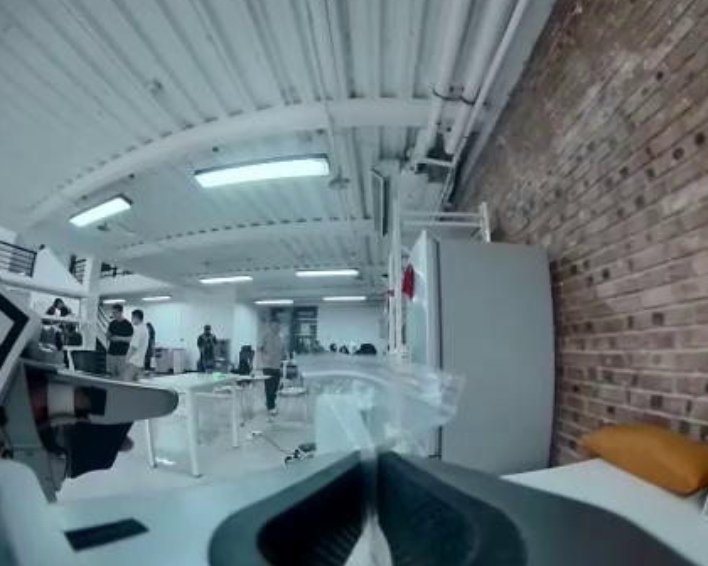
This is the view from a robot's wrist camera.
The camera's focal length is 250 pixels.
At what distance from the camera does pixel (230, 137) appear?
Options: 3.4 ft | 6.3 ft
6.3 ft

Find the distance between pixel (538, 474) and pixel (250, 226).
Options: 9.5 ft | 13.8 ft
13.8 ft

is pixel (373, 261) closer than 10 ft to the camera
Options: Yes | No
No

